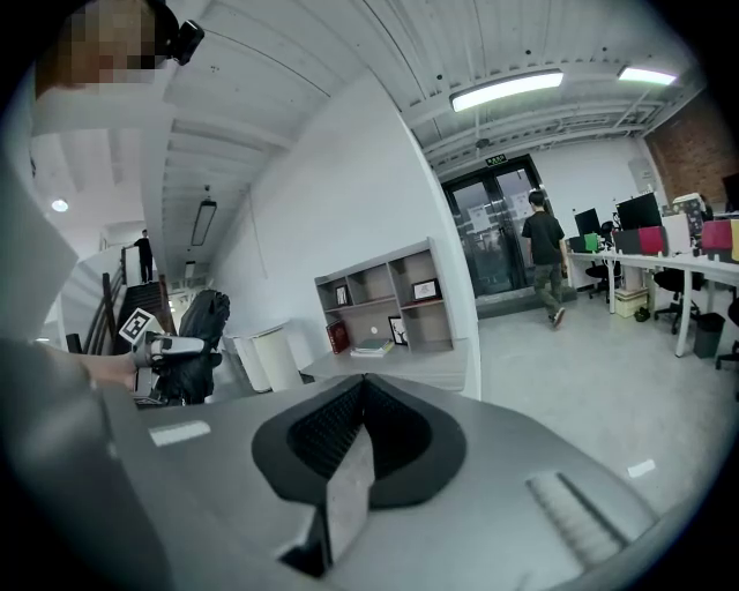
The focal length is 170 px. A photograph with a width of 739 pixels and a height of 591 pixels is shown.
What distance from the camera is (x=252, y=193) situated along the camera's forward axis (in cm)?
190.5

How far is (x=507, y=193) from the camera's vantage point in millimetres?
2409

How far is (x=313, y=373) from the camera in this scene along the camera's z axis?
1.05m

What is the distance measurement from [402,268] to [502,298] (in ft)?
9.38

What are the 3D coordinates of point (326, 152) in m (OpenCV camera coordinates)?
(-0.328, -1.128, 1.180)

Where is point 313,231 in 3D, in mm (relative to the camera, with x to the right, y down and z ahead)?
(-448, -507, 1395)

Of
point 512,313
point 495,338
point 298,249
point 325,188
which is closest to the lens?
point 325,188

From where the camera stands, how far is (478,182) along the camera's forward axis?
8.682 ft

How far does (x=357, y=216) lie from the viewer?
1.15m

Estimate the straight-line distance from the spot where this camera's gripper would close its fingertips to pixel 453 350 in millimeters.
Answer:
917

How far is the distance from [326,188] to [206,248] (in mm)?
3623

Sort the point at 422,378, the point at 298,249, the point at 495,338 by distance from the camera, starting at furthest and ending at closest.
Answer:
the point at 495,338 → the point at 298,249 → the point at 422,378

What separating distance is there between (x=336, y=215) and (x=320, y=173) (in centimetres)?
42.3

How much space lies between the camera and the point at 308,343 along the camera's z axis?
1727 mm

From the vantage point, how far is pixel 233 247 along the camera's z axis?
2465mm

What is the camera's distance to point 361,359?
1097mm

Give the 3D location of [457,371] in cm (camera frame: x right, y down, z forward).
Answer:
(39.5, 34.6, 66.5)

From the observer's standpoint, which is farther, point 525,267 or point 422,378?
point 525,267

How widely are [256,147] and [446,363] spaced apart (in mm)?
2528

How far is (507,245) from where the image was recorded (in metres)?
2.60

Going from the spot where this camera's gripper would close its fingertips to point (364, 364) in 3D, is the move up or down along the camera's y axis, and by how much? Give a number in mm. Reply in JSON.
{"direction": "down", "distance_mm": 392}

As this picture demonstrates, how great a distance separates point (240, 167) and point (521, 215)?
4347 millimetres

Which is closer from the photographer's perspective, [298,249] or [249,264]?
[298,249]

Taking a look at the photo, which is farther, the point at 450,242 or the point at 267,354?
the point at 267,354

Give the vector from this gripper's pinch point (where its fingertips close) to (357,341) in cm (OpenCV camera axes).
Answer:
(-6.7, 35.0, 126.9)

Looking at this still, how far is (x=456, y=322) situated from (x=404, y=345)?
368mm

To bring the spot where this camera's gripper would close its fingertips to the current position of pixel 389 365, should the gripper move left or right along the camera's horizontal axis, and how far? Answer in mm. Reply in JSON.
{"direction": "right", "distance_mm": 135}
